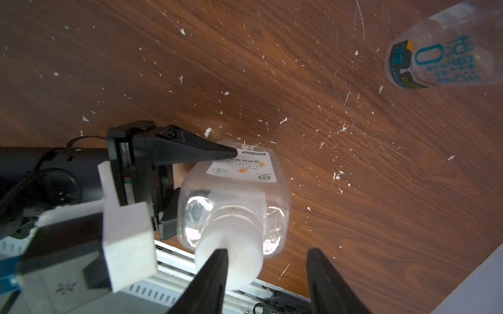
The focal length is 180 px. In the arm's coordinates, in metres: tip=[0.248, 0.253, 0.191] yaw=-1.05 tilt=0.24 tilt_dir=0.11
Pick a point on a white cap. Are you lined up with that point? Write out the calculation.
White cap: at (231, 232)
Spot straight below the gripper: (260, 248)
Error right in the image ≈ -0.016 m
Error up in the image ≈ 0.008 m
Image right, in the arm's axes = (cos(yaw), sin(yaw)) = (cos(-1.05), sin(-1.05)) = (0.498, -0.867)
Image up, in the arm's axes = (-sin(yaw), cos(yaw)) = (0.867, 0.498)
Move = error right × image right + error up × image up = -0.016 × (0.498, -0.867) + 0.008 × (0.867, 0.498) = (-0.001, 0.018) m
Target = tip + move = (0.248, 0.253) + (-0.001, 0.018) = (0.247, 0.271) m
Distance to move = √((-0.001)² + 0.018²) = 0.018 m
Lined up (within 0.02 m)? 0.018 < 0.02, so yes
